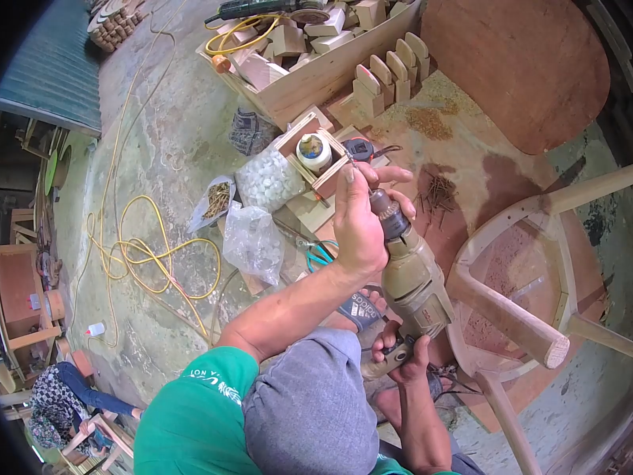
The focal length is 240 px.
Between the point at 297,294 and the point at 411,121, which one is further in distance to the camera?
the point at 411,121

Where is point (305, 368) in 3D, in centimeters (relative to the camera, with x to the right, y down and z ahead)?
(-1.2, 12.3, 20.7)

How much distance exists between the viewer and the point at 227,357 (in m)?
0.238

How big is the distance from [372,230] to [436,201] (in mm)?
393

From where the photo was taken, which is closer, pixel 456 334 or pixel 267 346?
pixel 267 346

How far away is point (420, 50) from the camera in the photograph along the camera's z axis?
1.483 ft

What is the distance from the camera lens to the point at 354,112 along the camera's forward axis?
23.26 inches

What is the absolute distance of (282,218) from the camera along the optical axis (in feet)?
2.076

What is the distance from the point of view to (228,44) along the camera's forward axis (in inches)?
17.35

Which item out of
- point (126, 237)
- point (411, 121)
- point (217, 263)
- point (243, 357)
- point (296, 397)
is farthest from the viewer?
point (126, 237)

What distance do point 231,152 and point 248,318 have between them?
53.9 centimetres

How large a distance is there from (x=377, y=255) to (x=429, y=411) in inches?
12.76

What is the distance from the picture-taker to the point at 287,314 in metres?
0.301

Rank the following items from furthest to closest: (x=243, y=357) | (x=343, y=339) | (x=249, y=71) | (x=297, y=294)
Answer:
1. (x=249, y=71)
2. (x=343, y=339)
3. (x=297, y=294)
4. (x=243, y=357)

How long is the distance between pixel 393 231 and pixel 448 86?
603mm

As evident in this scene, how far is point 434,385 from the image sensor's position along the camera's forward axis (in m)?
0.510

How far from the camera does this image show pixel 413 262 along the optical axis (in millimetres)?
271

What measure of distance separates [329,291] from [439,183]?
43.9 centimetres

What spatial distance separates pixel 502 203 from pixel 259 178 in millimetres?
642

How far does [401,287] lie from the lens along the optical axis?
0.923 ft

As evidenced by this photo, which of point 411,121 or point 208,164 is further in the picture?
point 208,164

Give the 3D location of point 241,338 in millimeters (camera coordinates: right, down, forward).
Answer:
(-104, 136, 300)

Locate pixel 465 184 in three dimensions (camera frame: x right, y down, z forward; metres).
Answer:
(0.384, -0.141, 0.536)
